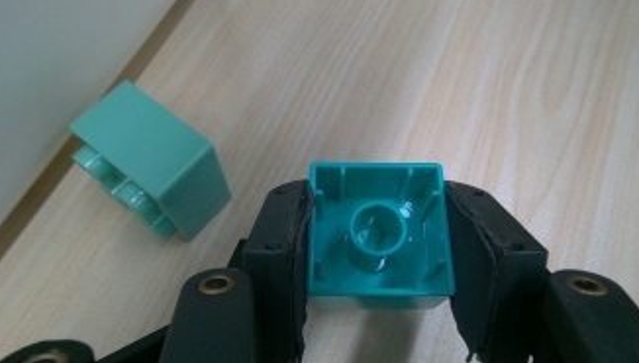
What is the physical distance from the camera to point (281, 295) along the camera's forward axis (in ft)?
0.244

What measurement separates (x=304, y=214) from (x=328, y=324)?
0.143 feet

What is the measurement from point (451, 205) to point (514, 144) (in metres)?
0.071

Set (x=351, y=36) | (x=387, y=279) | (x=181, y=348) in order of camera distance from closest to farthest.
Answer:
1. (x=181, y=348)
2. (x=387, y=279)
3. (x=351, y=36)

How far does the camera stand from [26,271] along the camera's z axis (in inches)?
4.81

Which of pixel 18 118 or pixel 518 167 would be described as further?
pixel 518 167

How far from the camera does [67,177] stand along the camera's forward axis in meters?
0.135

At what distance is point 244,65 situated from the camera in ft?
0.516

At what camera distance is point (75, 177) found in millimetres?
135

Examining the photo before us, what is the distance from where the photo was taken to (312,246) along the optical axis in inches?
3.66

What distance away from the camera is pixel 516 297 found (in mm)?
70

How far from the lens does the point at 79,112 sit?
0.128 meters

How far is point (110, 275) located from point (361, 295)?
3.00 inches

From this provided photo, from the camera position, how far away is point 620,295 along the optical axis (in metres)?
0.063

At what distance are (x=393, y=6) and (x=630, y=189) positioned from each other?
0.111 m

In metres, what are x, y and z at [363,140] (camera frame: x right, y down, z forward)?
(0.015, -0.014, 0.145)

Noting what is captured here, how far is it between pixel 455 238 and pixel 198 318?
0.173 ft

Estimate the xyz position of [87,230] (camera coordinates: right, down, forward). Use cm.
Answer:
(-6.8, 1.5, 12.8)

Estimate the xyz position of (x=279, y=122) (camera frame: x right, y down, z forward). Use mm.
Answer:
(-14, -20, 147)

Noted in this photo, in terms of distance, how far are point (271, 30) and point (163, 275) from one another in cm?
9.8

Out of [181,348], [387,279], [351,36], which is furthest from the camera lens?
[351,36]

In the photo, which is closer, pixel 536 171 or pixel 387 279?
pixel 387 279

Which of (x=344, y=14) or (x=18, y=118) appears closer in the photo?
(x=18, y=118)
